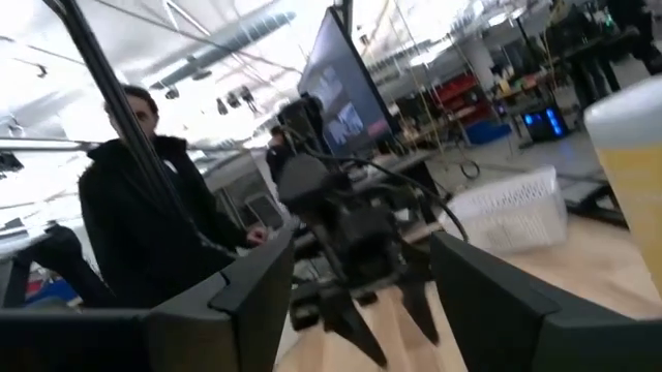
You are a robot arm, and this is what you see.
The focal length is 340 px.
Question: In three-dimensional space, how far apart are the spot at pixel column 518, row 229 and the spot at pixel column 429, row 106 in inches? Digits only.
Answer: 196.9

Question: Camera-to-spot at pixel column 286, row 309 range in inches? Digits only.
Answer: 3.7

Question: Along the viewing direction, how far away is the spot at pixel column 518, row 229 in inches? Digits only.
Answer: 21.4

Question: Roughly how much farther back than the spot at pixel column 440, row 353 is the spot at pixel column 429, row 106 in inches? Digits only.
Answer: 188.8

